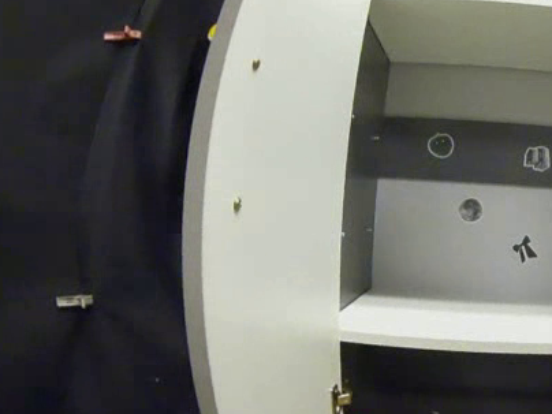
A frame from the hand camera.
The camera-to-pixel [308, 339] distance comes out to 397 mm.
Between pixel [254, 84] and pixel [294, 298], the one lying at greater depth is pixel [294, 298].
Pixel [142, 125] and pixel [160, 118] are 48 mm apart.
